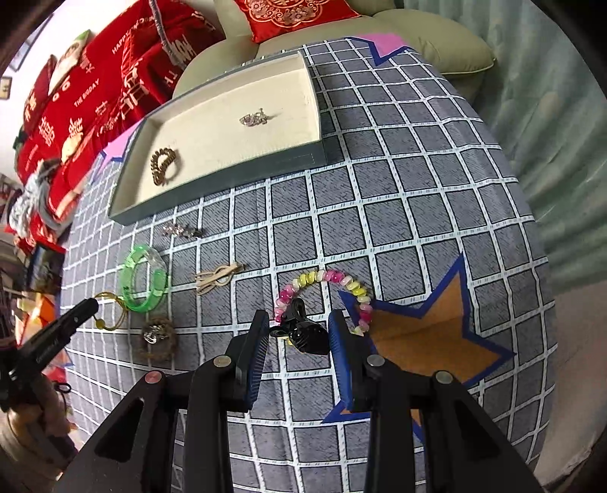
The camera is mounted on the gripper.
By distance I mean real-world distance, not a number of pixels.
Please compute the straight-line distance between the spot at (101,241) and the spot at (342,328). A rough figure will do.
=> 15 inches
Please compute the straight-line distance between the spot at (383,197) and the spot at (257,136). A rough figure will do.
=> 6 inches
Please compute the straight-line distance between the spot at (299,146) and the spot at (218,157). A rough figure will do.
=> 5 inches
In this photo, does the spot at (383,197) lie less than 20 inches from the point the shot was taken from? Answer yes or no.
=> yes
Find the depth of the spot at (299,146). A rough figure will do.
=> 7 inches
